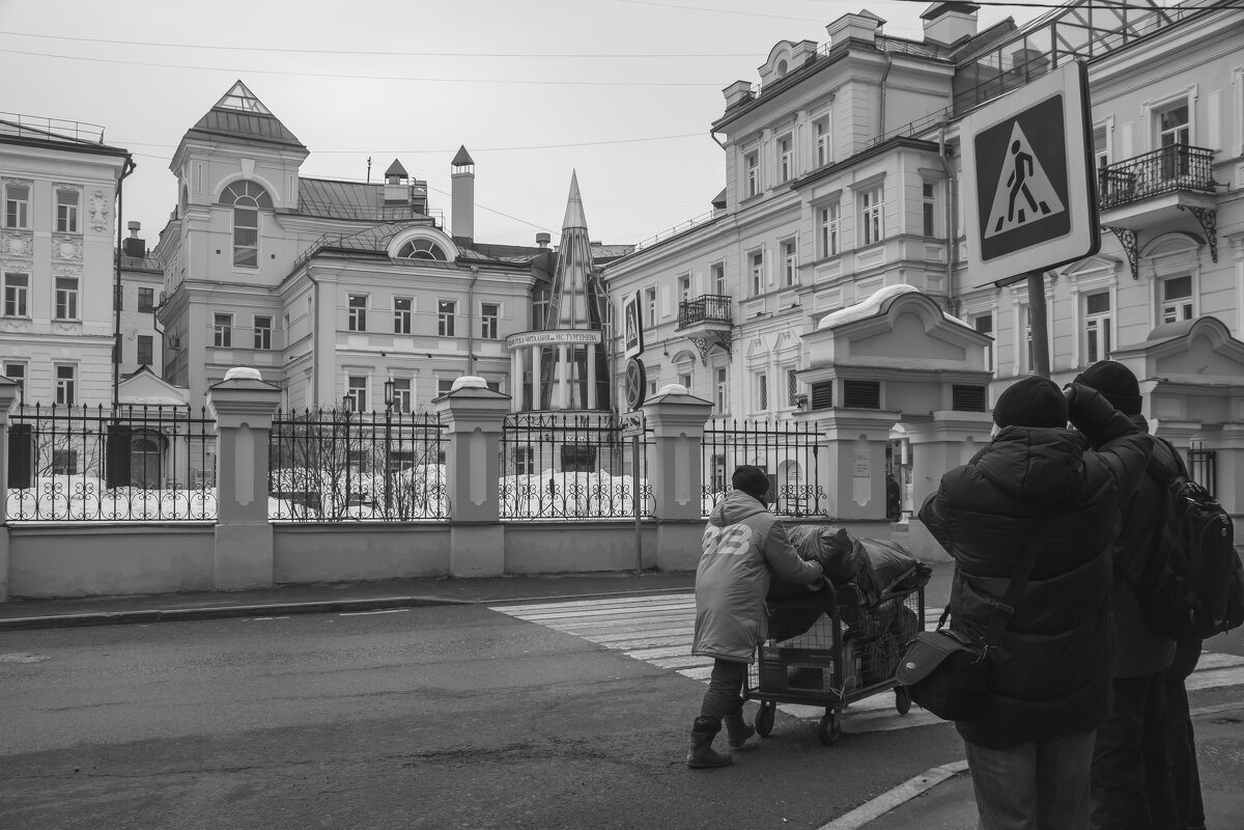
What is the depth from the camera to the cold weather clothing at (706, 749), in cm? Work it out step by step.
Opposite edges: (701, 717), (701, 769)
Real size across the line of sight ≈ 27.7 cm
Apparent size = 769 - 717 = 52 px
Focal length ≈ 1140 px
Depth = focal length × real size / apparent size = 1140 × 27.7 / 52 = 607.3 cm
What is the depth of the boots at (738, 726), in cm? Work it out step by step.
Opposite edges: (729, 714), (747, 747)
Real size across the line of sight ≈ 21.9 cm
Apparent size = √((747 - 729)² + (747 - 714)²) = 38 px
Depth = focal length × real size / apparent size = 1140 × 21.9 / 38 = 657.0 cm
